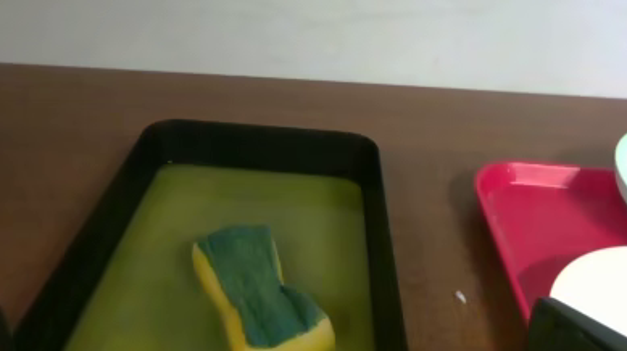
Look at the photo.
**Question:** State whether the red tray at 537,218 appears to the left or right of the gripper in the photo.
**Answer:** right

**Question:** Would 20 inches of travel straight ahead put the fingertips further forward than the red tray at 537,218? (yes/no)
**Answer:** Yes.

